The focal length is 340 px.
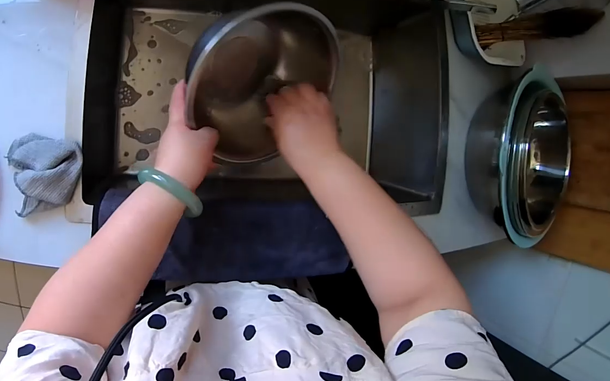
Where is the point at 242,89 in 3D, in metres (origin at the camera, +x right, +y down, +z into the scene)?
(-0.084, -0.140, 0.442)

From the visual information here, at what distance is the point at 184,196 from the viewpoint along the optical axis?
0.309m

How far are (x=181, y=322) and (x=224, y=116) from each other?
0.282 meters

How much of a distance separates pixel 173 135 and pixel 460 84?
0.498 metres

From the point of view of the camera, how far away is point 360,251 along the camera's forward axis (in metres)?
0.355

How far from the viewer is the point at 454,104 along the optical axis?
0.544 m

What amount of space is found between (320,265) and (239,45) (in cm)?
33.2

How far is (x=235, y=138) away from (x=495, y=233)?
0.521m

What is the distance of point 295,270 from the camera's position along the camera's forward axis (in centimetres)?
46.4

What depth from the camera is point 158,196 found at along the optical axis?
0.965ft

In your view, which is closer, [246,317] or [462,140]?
[246,317]

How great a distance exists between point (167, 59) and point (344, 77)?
0.349m

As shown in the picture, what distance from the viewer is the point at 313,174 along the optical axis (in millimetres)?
373

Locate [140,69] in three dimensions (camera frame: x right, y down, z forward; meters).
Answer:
(-0.297, -0.219, 0.531)

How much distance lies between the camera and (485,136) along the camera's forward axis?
50.3cm

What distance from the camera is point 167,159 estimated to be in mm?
307

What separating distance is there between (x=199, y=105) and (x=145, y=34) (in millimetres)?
305

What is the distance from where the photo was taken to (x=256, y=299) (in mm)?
344

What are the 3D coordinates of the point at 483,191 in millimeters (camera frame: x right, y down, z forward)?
(328, 14, 548)
